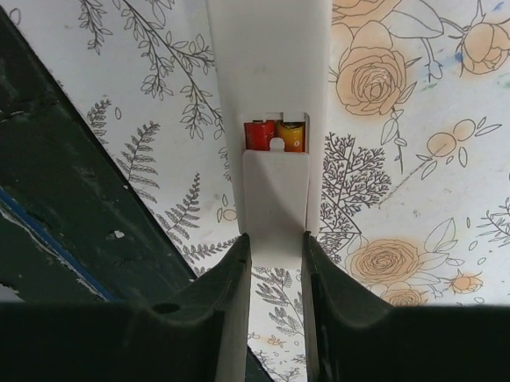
Along the gripper's forward direction, how far do the fingertips have left to the red battery (cm)? Digits only.
=> 1.2
Measure the sideways offset of the red battery from the jaws. Give it in cm. Digits only. Positive means left.
=> 0.6
